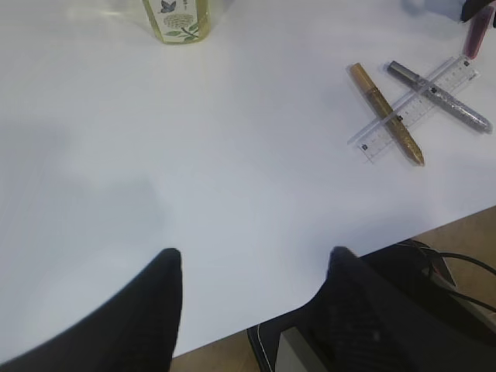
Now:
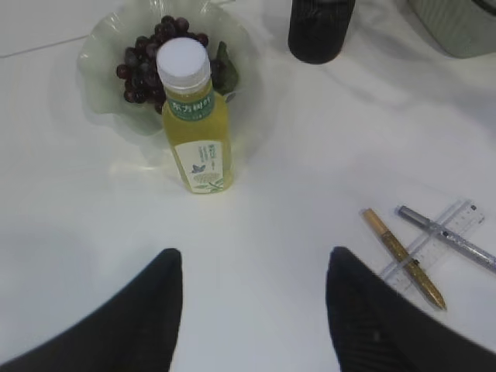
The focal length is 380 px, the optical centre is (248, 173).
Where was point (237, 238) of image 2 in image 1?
[215, 94]
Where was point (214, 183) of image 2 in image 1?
[188, 29]
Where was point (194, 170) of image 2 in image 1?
[163, 9]
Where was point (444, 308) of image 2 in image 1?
[422, 163]
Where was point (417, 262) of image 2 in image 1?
[400, 118]
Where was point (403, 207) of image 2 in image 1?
[393, 62]
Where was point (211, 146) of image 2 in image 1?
out of view
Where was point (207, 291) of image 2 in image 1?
[184, 147]
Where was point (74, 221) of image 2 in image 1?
[33, 72]
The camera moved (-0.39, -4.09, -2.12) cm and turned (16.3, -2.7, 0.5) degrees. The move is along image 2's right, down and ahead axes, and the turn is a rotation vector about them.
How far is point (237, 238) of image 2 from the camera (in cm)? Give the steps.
Match in image 1: (215, 94)
Lens distortion: small
With the camera's turn undone = (215, 94) rotated by (-16.3, 2.7, -0.5) degrees = (233, 204)
Parallax in y = 204 - 238 = -34 px
Pixels from centre = 204 - 173 = 31 px
Depth = (focal length · move down - pixels from centre · move ahead) / parallax = (380 · (-4.09) - 31 · (-2.12)) / (-34) = (-1554.2 - (-65.72)) / (-34) = -1488.48 / (-34) = 43.8 cm
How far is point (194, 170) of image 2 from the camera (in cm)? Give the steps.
Match in image 1: (163, 9)
Lens distortion: small
With the camera's turn undone = (163, 9) rotated by (-16.3, 2.7, -0.5) degrees = (186, 128)
Parallax in y = 128 - 170 = -42 px
Pixels from centre = 128 - 173 = -45 px
Depth = (focal length · move down - pixels from centre · move ahead) / parallax = (380 · (-4.09) - (-45) · (-2.12)) / (-42) = (-1554.2 - 95.4) / (-42) = -1649.6 / (-42) = 39.3 cm
